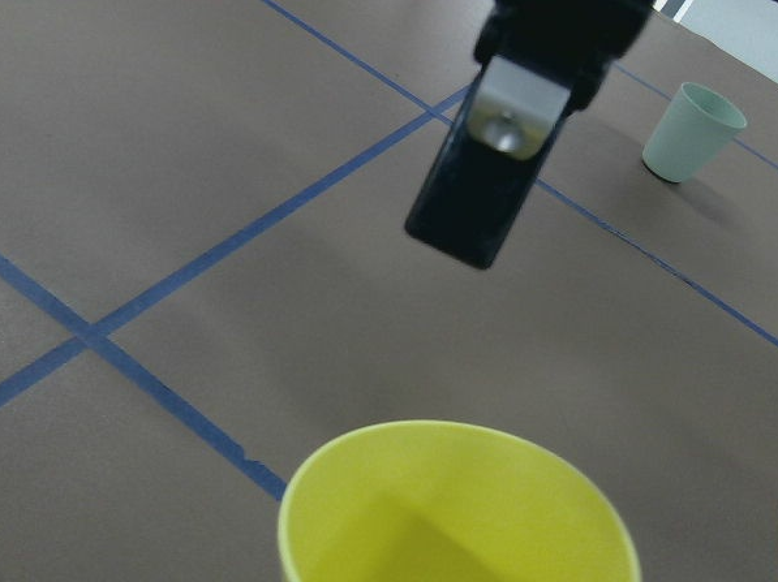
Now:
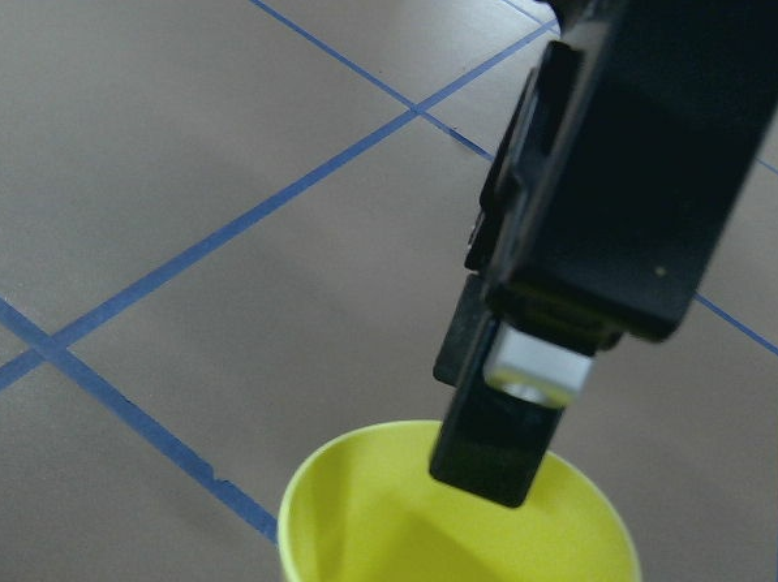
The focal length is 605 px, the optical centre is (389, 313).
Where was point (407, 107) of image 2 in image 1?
[423, 110]
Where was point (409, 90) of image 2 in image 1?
[425, 93]
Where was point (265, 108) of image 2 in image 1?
[287, 110]
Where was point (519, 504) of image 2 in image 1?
moved
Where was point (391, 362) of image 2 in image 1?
[410, 353]
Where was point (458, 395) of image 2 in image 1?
moved
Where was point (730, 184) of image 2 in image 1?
moved
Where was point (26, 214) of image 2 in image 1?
[66, 210]
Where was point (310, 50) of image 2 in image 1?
[329, 54]
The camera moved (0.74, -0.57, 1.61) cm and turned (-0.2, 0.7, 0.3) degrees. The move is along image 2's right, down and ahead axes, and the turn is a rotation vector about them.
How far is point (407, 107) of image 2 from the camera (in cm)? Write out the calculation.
Same point in image 1: (423, 110)
Lens distortion: small
With the camera's turn undone = (423, 110) rotated by (0.2, -0.7, -0.3) degrees = (415, 108)
Disparity in x = 415 - 407 = 8 px, too small to triangulate
Estimated depth ~ 56.3 cm
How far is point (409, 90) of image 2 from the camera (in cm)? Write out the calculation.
Same point in image 1: (425, 93)
Lens distortion: small
With the camera's turn undone = (425, 93) rotated by (0.2, -0.7, -0.3) degrees = (416, 91)
Disparity in x = 416 - 409 = 7 px, too small to triangulate
Estimated depth ~ 58.5 cm
